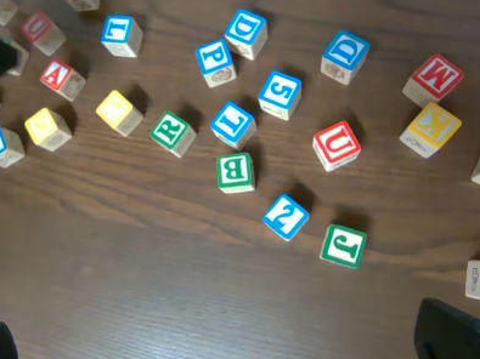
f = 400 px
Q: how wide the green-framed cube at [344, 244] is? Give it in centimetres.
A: 3.2
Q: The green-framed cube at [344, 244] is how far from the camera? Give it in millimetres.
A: 322
